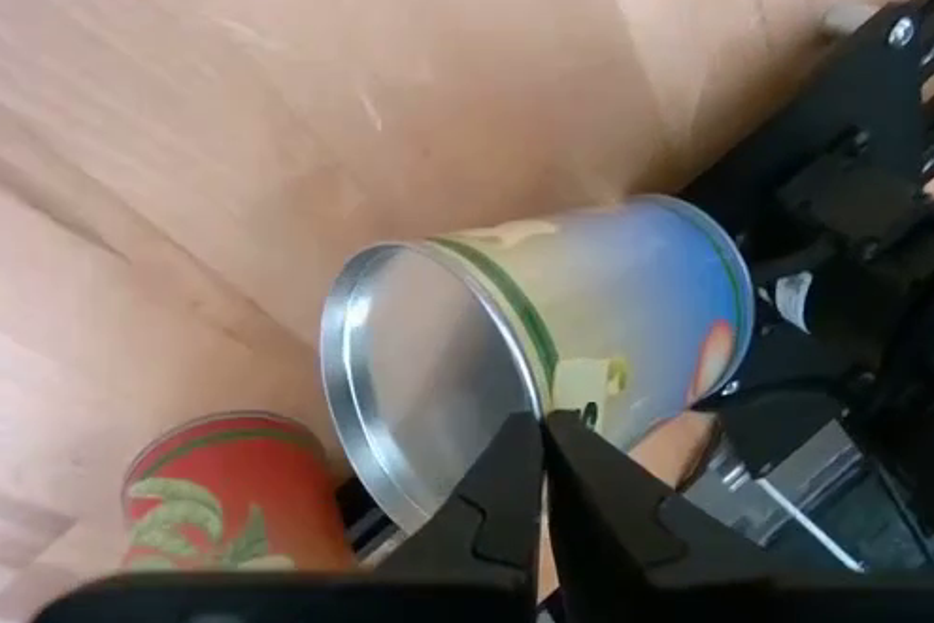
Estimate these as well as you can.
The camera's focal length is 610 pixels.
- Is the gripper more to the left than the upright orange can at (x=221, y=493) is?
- Nope
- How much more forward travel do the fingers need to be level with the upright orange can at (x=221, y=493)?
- Approximately 0.051 m
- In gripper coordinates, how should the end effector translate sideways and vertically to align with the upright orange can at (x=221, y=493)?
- 0.089 m to the left; 0.049 m down
